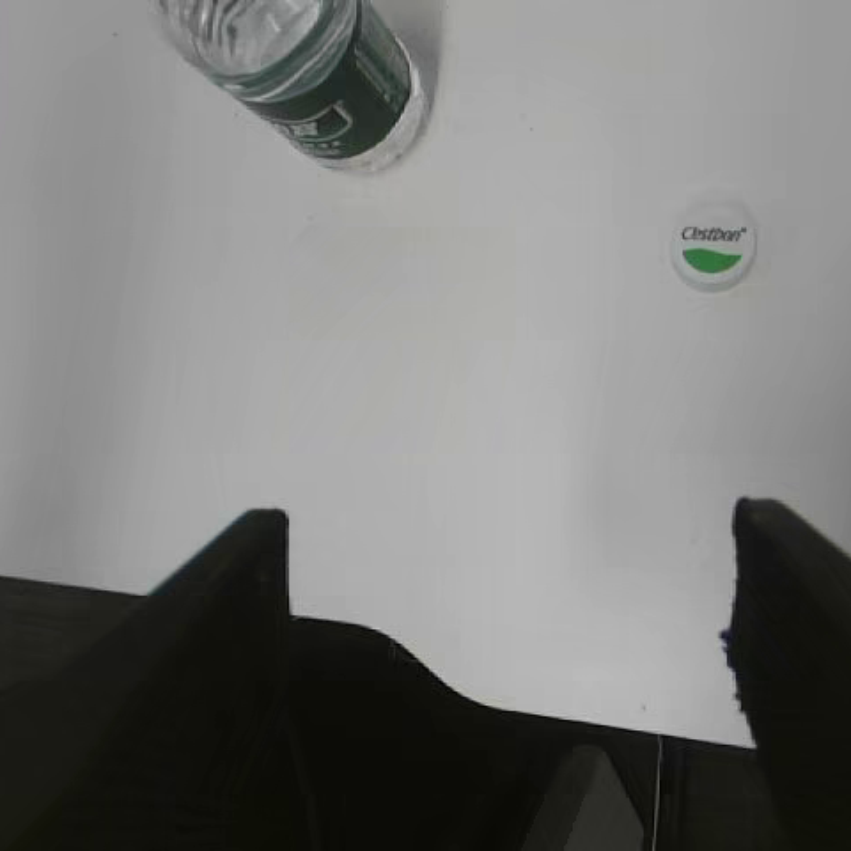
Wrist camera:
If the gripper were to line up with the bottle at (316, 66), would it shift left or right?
left
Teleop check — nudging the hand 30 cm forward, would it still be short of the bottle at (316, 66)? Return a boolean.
false
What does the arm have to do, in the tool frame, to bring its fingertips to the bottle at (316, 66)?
6.0 cm to the left; 5.2 cm up; 20.9 cm forward
